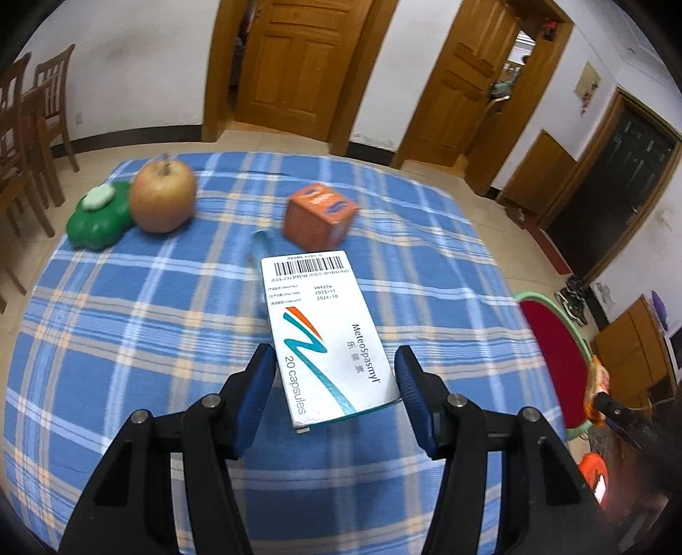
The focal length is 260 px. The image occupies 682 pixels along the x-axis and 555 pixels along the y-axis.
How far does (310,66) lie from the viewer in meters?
1.330

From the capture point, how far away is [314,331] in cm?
11.5

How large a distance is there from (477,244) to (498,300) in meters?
0.100

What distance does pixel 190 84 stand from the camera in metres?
1.060

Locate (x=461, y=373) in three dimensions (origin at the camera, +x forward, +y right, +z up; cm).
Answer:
(19.8, 10.6, -7.8)

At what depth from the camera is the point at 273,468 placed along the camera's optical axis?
12.2cm

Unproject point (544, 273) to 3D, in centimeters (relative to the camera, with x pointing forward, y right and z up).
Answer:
(156.7, 158.9, 7.1)

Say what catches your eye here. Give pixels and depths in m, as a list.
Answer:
- blue checked tablecloth (128,342): 0.139 m
- apple (162,201): 0.173 m
- small orange box (320,218): 0.207 m
- blue scoop (260,243): 0.200 m

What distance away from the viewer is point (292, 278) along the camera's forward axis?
129mm

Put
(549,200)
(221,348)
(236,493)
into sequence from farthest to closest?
1. (549,200)
2. (221,348)
3. (236,493)

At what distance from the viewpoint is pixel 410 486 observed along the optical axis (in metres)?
0.130

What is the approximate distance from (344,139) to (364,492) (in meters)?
1.811

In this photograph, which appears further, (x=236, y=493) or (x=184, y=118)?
(x=184, y=118)

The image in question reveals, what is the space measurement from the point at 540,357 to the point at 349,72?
1832 millimetres

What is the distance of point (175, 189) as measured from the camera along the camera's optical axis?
0.178m

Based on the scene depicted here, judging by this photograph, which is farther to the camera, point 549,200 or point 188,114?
point 549,200

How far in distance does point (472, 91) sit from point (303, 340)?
8.045ft

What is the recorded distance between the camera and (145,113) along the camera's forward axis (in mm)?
1101
